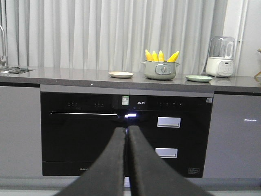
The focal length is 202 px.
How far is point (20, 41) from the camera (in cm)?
184.9
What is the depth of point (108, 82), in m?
1.332
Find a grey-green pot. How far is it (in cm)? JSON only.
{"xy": [159, 70], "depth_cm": 142.2}
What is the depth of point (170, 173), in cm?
7.2
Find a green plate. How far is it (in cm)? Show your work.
Position in the image: (198, 78)
Opposite edges: (186, 78), (212, 78)
Span in pixels = 212 − 186 = 26 px
Real span ≈ 18.6 cm
Distance from the camera = focal length × real span / span in pixels = 202 × 18.6 / 26 = 144.5 cm
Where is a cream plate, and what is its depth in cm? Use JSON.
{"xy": [120, 74], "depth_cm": 156.2}
